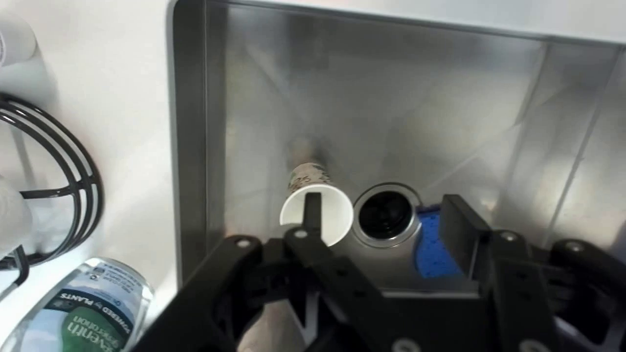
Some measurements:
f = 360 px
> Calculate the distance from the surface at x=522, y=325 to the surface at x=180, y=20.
34.3 centimetres
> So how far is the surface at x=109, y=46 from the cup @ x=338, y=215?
28.5 centimetres
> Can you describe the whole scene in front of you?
A metal sink set in a white countertop fills most of the view, holding a patterned cup with a white interior beside a dark round drain and a blue object. On the counter to the left are a black wire rack with white items and a bottle labelled Seventh Generation. Black gripper parts cover the bottom of the view.
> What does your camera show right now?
I'm looking down into a stainless steel sink with a cup inside it near the drain, and my black gripper is in the foreground.
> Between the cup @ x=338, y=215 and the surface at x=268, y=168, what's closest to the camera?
the cup @ x=338, y=215
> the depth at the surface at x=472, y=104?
51.2 centimetres
